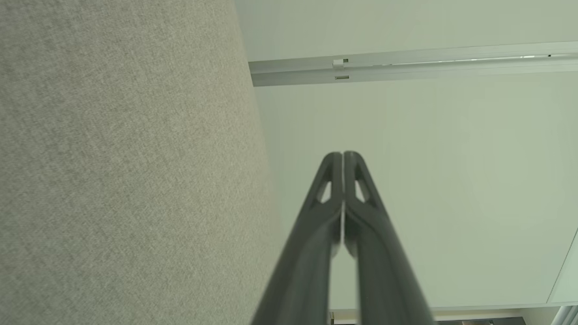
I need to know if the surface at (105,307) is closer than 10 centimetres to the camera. Nope
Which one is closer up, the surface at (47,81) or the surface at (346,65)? The surface at (47,81)
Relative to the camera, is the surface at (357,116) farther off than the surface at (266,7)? Yep
